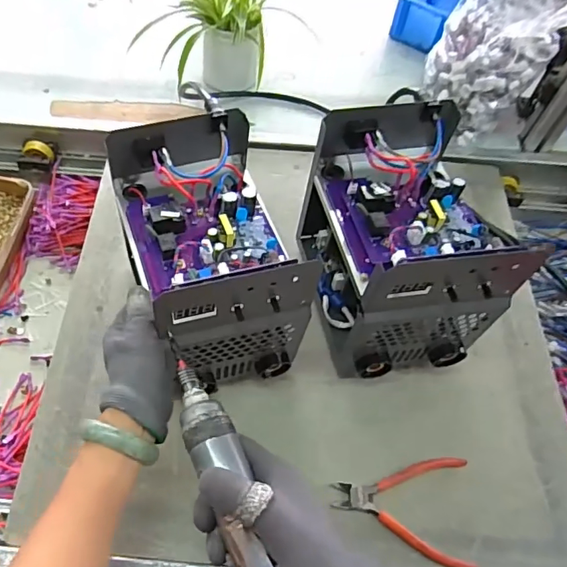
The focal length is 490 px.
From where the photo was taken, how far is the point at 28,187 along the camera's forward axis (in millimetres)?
710

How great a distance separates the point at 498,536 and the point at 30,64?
3.282 ft

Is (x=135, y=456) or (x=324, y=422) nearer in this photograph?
(x=135, y=456)

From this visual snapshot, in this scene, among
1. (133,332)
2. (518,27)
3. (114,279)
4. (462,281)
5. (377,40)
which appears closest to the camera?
(133,332)

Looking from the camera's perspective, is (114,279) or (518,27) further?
(518,27)

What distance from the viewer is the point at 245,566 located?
1.021 ft

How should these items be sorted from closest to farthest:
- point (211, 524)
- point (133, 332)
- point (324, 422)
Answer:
1. point (211, 524)
2. point (133, 332)
3. point (324, 422)

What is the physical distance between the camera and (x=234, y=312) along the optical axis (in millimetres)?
435

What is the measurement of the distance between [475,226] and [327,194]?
0.152 m

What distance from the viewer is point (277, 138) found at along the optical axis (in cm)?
81.7

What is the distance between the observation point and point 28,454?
467 millimetres

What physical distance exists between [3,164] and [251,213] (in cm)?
49.9

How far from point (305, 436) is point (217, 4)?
64.2cm

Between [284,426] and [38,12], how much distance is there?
918 millimetres

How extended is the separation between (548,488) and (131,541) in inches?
17.17

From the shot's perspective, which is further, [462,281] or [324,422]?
[324,422]

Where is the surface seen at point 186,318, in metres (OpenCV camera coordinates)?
(-0.089, 0.034, 0.423)

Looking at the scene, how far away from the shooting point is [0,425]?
53.9 centimetres

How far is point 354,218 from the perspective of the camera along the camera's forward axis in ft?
1.752

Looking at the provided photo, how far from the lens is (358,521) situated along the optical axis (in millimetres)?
474

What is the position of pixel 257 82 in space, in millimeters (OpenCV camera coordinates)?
(-52, -314, 841)

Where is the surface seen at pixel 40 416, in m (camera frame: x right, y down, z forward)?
(-0.272, 0.149, 0.493)

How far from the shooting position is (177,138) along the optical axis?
51.0 centimetres
